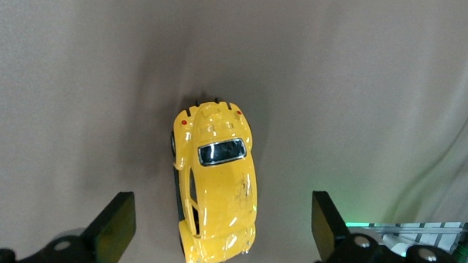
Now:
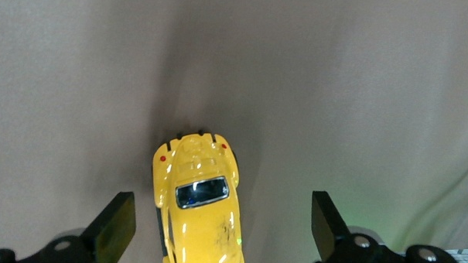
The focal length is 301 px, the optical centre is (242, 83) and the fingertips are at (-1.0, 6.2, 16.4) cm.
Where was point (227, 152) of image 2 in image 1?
[242, 119]
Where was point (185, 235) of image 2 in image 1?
[208, 191]
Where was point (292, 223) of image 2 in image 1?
[295, 192]
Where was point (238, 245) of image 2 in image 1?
[254, 202]
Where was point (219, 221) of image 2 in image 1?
[238, 178]
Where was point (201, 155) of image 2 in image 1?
[219, 120]
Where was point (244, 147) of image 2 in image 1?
[254, 118]
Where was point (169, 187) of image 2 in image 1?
[191, 148]
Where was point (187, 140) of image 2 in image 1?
[205, 107]
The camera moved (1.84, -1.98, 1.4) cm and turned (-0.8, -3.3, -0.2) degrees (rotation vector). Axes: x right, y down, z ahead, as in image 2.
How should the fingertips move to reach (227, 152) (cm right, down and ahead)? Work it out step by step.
In image 1: (242, 119)
Lens distortion: small
Without the rotation = (242, 119) rotated by (0.8, 3.3, 0.2) degrees = (259, 115)
Disparity in y = 115 − 152 = -37 px
Pixels from centre = 115 − 83 = 32 px
Depth = (focal length × move down − pixels from centre × move ahead) / disparity = (301 × (-1.98) − 32 × 1.4) / (-37) = (-595.98 − 44.8) / (-37) = -640.78 / (-37) = 17.3 cm
Right of the camera = (x − centre x) × depth / focal length = (227 − 242) × 17.3 / 301 = -0.9 cm
Down from the camera = (y − centre y) × depth / focal length = (152 − 83) × 17.3 / 301 = 4.0 cm
From the fingertips = (right, down, depth) − fingertips = (-0.9, 4.0, 17.3) − (-1.0, 6.2, 16.4) = (0.1, -2.2, 0.9) cm
Is that point where the fingertips would close? no
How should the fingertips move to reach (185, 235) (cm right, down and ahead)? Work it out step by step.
In image 1: (208, 191)
Lens distortion: small
Without the rotation = (208, 191) rotated by (0.8, 3.3, 0.2) degrees = (225, 186)
Disparity in y = 186 − 235 = -49 px
Pixels from centre = 186 − 83 = 103 px
Depth = (focal length × move down − pixels from centre × move ahead) / disparity = (301 × (-1.98) − 103 × 1.4) / (-49) = (-595.98 − 144.2) / (-49) = -740.18 / (-49) = 15.1 cm
Right of the camera = (x − centre x) × depth / focal length = (185 − 242) × 15.1 / 301 = -2.9 cm
Down from the camera = (y − centre y) × depth / focal length = (235 − 83) × 15.1 / 301 = 7.6 cm
From the fingertips = (right, down, depth) − fingertips = (-2.9, 7.6, 15.1) − (-1.0, 6.2, 16.4) = (-1.9, 1.4, -1.3) cm
Is that point where the fingertips would close? maybe
